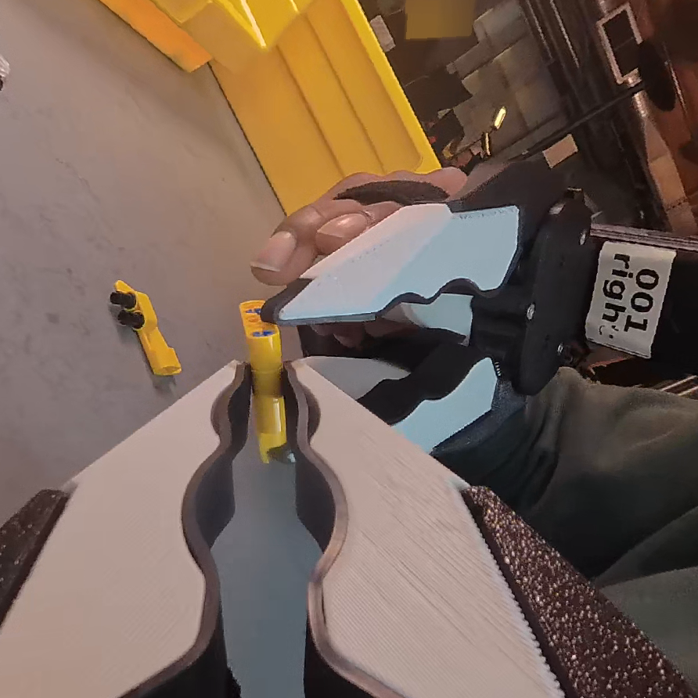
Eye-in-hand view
distance from the point at [438, 104] to the white lettered sticker near [628, 300] is roughly 535.6 centimetres
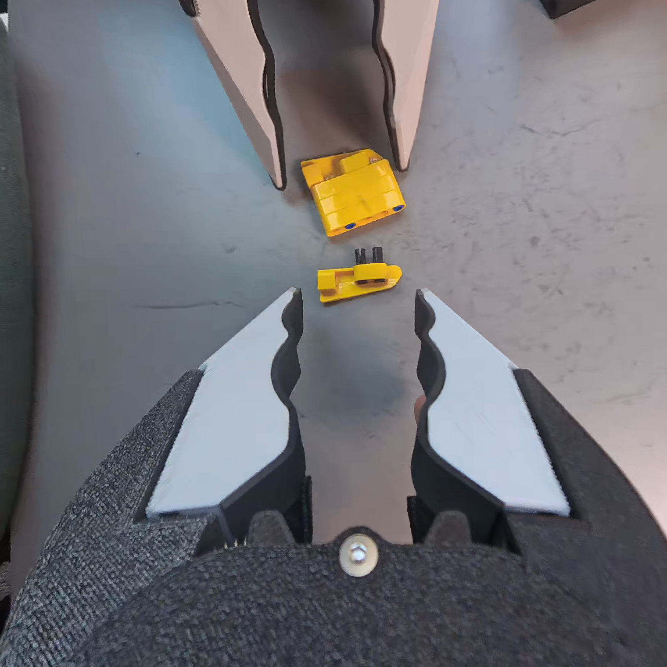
distance from the point at [97, 321] to the point at [660, 13] is roughly 31.3 centimetres
